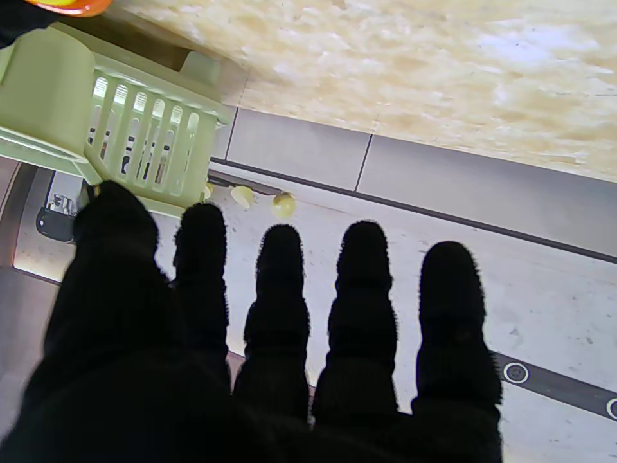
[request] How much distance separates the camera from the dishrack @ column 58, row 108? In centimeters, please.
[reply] 29.2 centimeters
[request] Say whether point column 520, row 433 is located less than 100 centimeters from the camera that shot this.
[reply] yes
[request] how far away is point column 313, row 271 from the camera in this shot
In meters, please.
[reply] 0.593 meters
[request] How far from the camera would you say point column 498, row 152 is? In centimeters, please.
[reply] 47.4 centimeters
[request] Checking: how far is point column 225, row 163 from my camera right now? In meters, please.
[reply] 0.641 meters
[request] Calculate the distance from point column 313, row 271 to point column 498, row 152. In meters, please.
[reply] 0.318 meters
